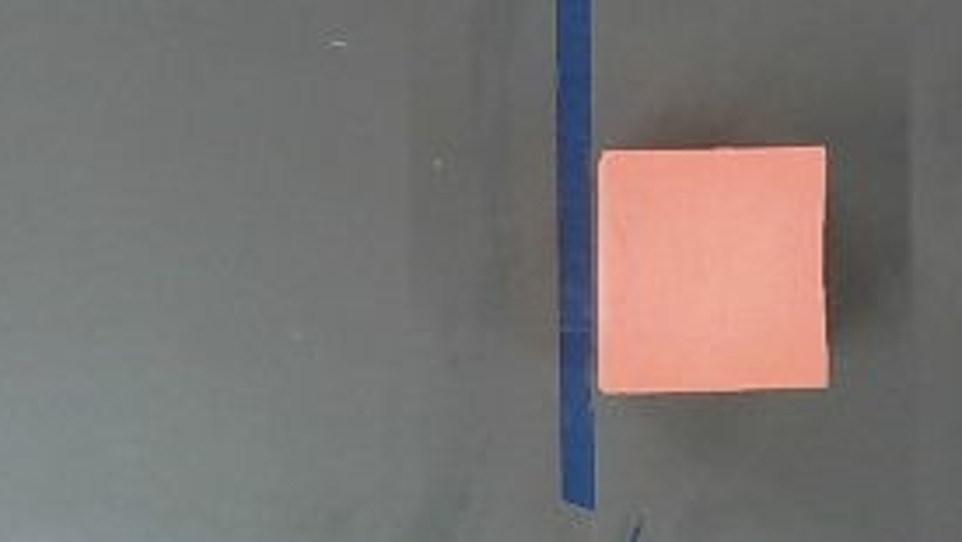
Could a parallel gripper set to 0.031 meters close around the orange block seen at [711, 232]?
no
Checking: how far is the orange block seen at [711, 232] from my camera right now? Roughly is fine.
0.42 meters
